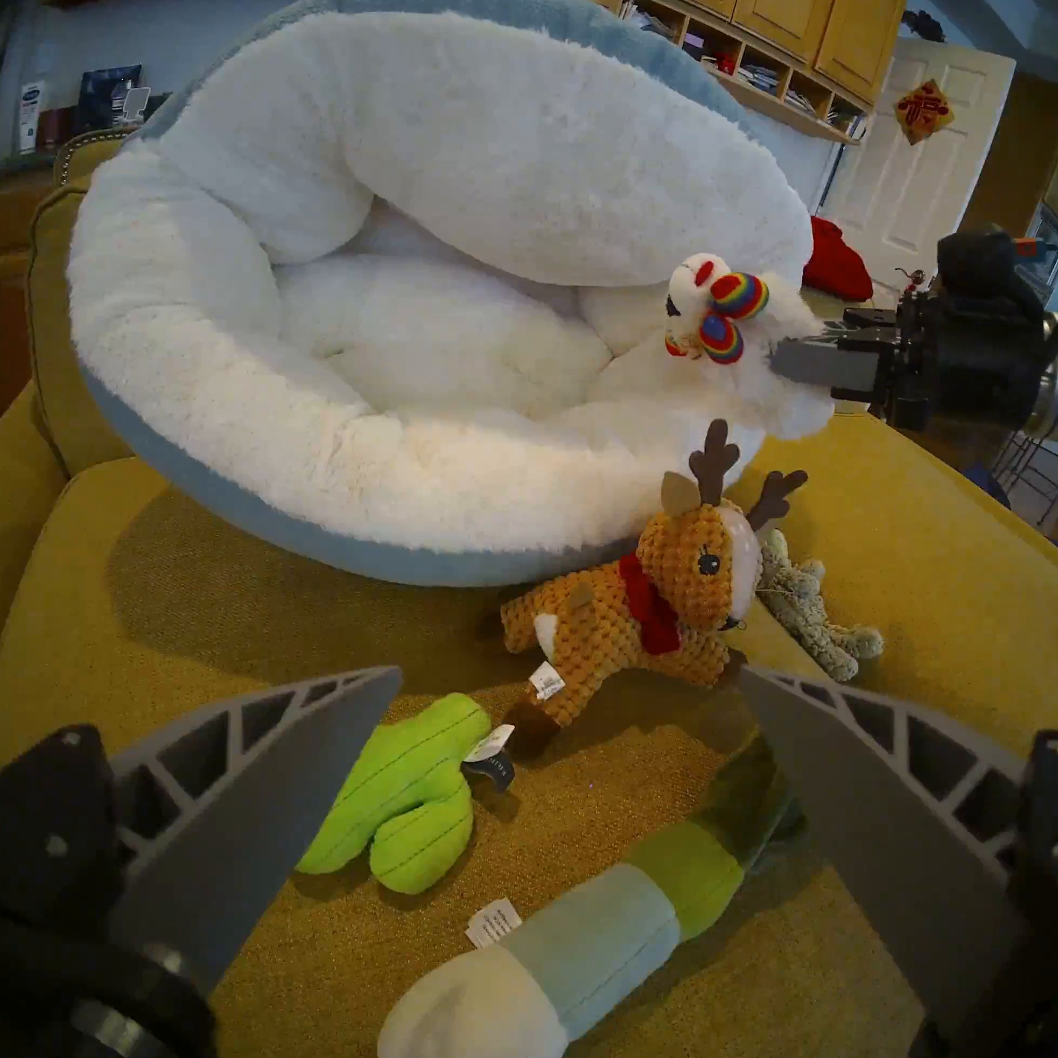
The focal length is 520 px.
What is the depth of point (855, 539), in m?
0.531
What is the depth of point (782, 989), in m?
0.193
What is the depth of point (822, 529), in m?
0.532
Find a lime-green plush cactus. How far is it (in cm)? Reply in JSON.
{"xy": [404, 799], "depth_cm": 21.1}
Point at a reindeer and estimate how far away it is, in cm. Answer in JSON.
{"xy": [653, 610], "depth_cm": 27.9}
